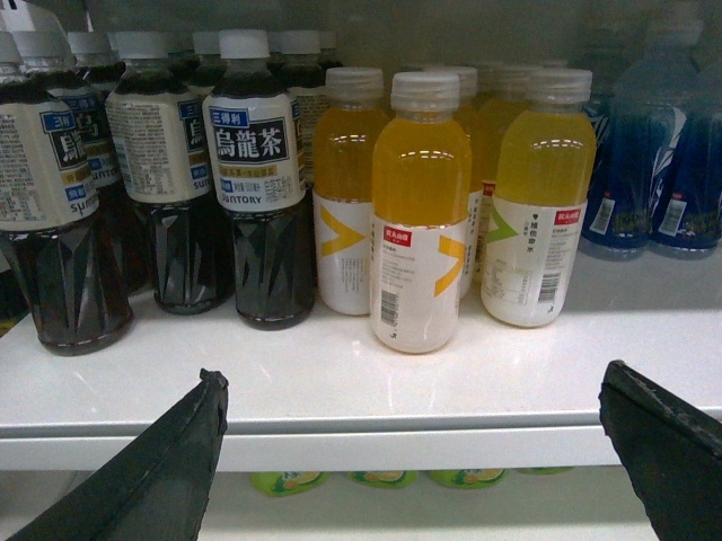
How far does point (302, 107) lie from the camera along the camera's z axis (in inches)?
12.76

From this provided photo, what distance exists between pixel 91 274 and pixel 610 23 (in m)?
0.529

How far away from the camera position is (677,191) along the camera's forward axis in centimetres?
45.0

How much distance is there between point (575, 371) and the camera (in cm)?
31.7

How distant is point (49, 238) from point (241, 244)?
11.9 centimetres

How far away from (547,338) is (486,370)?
0.217 ft

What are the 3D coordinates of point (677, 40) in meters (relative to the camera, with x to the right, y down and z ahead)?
(0.293, -0.235, 0.434)

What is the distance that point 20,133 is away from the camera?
257 millimetres

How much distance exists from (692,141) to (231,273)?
1.459ft

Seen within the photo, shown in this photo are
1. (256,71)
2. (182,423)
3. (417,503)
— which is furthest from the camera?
(417,503)

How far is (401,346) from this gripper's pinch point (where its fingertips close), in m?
0.225

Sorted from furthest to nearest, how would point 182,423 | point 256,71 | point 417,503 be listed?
point 417,503 → point 256,71 → point 182,423

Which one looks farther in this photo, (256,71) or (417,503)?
(417,503)

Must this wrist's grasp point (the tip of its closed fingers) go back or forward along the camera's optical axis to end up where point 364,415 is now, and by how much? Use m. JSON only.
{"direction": "forward", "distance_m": 0.181}

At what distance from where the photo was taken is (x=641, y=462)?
0.087 metres

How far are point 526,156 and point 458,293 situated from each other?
0.103 meters

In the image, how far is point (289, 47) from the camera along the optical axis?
0.334 meters

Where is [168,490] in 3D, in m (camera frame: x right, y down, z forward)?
(-0.034, 0.035, 0.074)

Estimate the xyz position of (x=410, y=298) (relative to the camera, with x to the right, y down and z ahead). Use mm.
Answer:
(25, 10, 302)

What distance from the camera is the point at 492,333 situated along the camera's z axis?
1.157 feet

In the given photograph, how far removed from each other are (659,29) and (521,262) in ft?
1.018

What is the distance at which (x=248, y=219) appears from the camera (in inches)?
12.19

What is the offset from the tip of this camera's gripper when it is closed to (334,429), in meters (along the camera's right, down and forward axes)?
(-0.033, 0.070, 0.182)

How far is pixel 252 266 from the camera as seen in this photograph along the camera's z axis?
33.0cm

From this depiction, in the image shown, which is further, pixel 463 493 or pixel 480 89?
pixel 463 493

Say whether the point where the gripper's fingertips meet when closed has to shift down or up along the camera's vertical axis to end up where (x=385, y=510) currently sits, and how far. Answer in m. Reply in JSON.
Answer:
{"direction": "down", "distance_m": 0.229}

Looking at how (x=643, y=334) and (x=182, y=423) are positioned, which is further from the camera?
(x=643, y=334)
